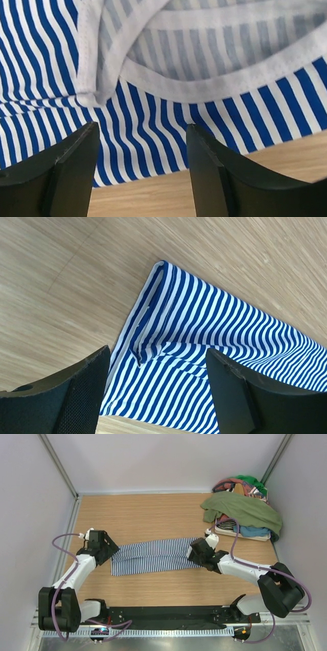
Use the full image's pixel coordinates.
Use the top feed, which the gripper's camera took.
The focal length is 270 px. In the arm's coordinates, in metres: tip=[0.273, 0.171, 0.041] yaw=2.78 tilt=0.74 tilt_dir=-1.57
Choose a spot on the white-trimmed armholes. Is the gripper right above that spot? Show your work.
White-trimmed armholes: at (200, 23)
Spot straight below the gripper: (156, 118)
Error right in the picture ≈ 0.026 m
Error up in the picture ≈ 0.059 m
Picture right, in the arm's axes = (cos(yaw), sin(yaw)) = (cos(2.78), sin(2.78)) = (-0.935, 0.354)
Picture up, in the arm's axes = (-sin(yaw), cos(yaw)) = (-0.354, -0.935)
Move = error right · picture right + error up · picture up = 0.026 · (-0.935, 0.354) + 0.059 · (-0.354, -0.935) = (-0.045, -0.046) m
Target = tip + move = (0.273, 0.171) + (-0.045, -0.046) = (0.228, 0.125) m
Length of the move = √((-0.045)² + (-0.046)²) = 0.064 m
Lined up (within 0.02 m)? 0.064 ≥ 0.02, so no
